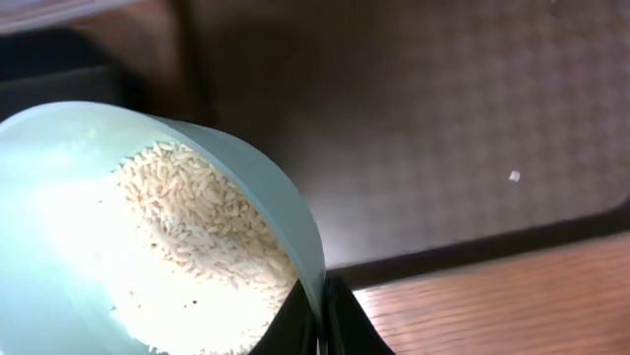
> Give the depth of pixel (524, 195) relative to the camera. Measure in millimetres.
214 mm
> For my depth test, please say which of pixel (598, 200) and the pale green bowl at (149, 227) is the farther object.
Pixel (598, 200)
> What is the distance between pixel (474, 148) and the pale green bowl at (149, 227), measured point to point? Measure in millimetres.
195 mm
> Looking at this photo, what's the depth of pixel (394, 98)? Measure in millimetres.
206 mm
